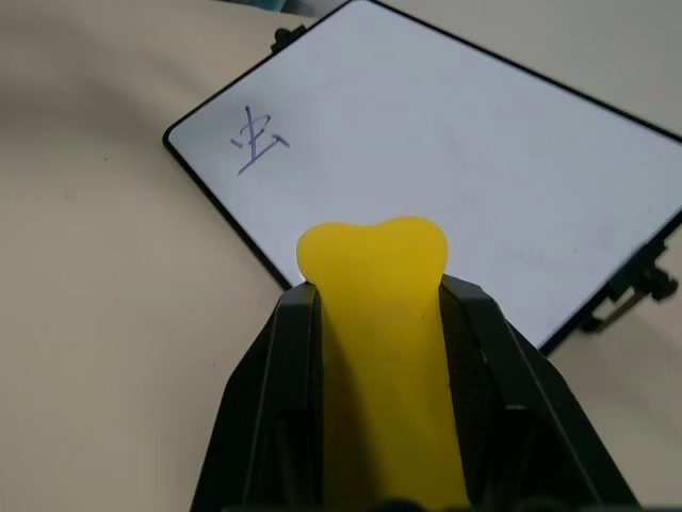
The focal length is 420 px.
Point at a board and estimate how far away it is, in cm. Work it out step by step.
Position in the image: (382, 117)
Opposite edges: (220, 91), (616, 270)
Size in the image = sqrt((616 - 220)**2 + (270 - 91)**2) = 435 px
Real size ~ 28.5 cm
Depth = focal length * real size / size in the image = 420 * 28.5 / 435 = 27.5 cm
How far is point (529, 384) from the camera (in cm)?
6.4
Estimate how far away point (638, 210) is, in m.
0.215
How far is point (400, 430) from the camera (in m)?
0.085
